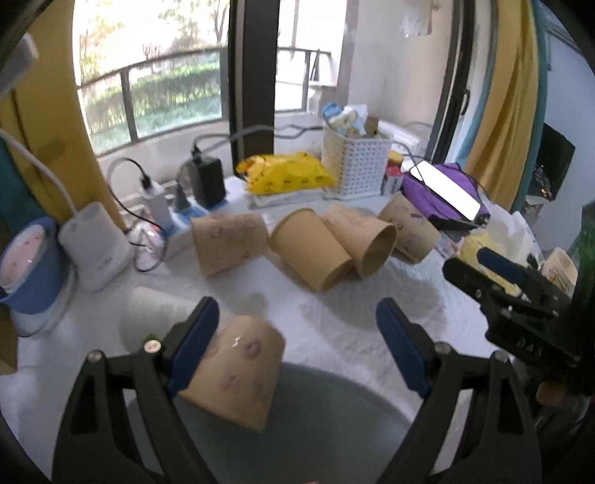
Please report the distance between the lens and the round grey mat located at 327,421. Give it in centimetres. ~15.2 cm
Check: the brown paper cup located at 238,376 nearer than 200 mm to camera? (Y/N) Y
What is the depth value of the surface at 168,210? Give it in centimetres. ~27.1 cm
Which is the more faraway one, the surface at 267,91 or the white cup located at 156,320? the surface at 267,91
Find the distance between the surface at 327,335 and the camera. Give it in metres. ~0.218 m
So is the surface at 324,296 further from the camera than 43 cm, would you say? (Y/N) N
